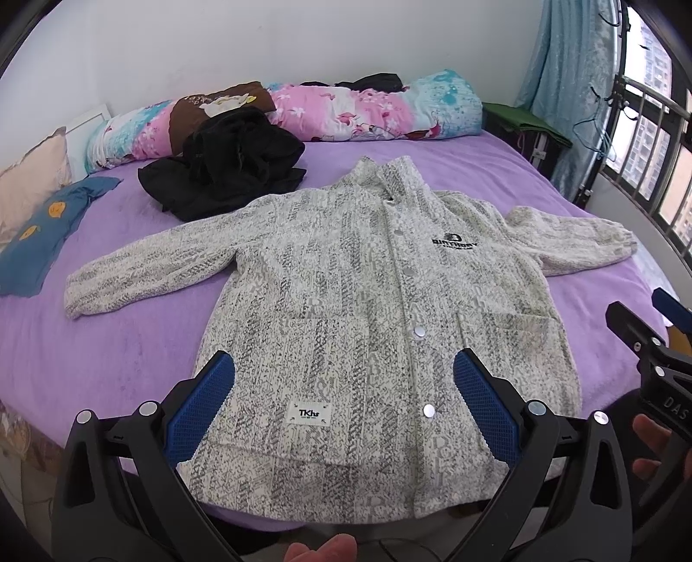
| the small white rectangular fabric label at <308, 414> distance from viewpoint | 27 centimetres. |
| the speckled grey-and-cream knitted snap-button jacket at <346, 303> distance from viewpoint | 38 centimetres. |
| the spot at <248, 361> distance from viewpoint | 31 centimetres. |
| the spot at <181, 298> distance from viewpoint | 37 centimetres. |
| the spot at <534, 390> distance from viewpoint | 27 centimetres. |
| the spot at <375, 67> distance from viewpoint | 101 centimetres. |
